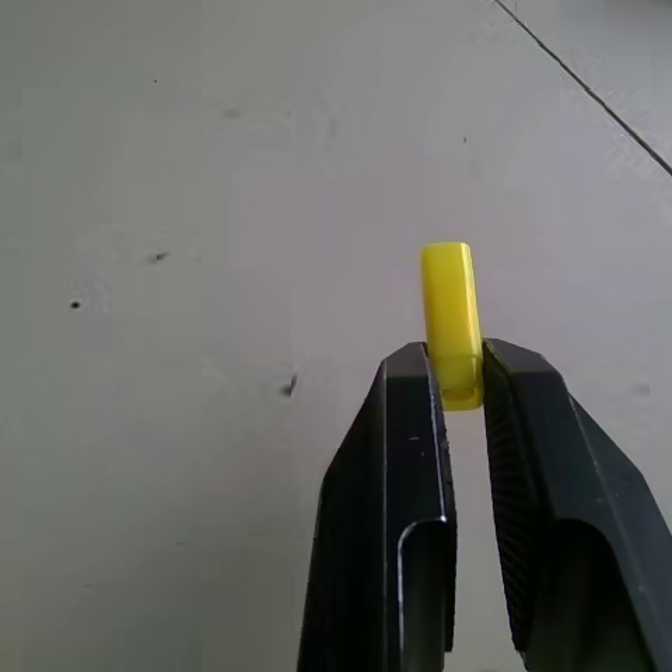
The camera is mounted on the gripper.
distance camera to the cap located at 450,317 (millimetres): 96
